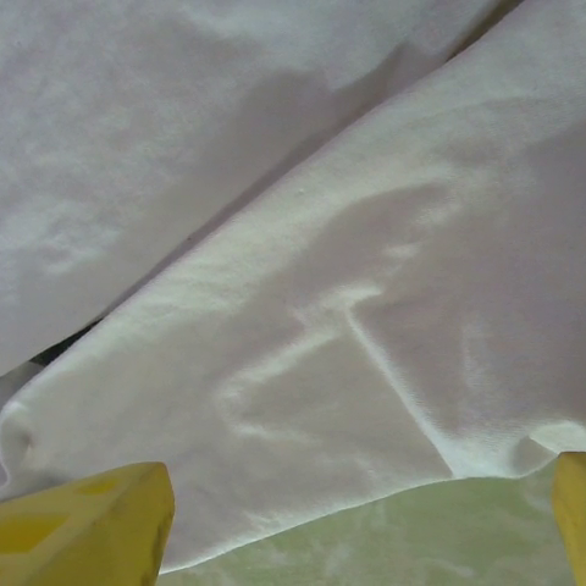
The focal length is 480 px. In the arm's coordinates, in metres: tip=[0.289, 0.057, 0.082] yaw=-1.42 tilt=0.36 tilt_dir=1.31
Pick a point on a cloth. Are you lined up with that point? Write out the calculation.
Cloth: pixel (488, 286)
Going straight down, the gripper lands at: (428, 347)
Offset right in the image: about 0.018 m
Offset up in the image: about 0.020 m
Image right, in the arm's axes = (cos(yaw), sin(yaw)) = (cos(-1.42), sin(-1.42)) = (0.150, -0.989)
Image up, in the arm's axes = (-sin(yaw), cos(yaw)) = (0.989, 0.150)
Move = offset right * image right + offset up * image up = 0.018 * (0.150, -0.989) + 0.020 * (0.989, 0.150) = (0.022, -0.015) m
Target = tip + move = (0.289, 0.057) + (0.022, -0.015) = (0.311, 0.042) m
Distance to move = sqrt(0.022^2 + (-0.015)^2) = 0.027 m
Lined up (within 0.02 m)? 0.027 >= 0.02, so no
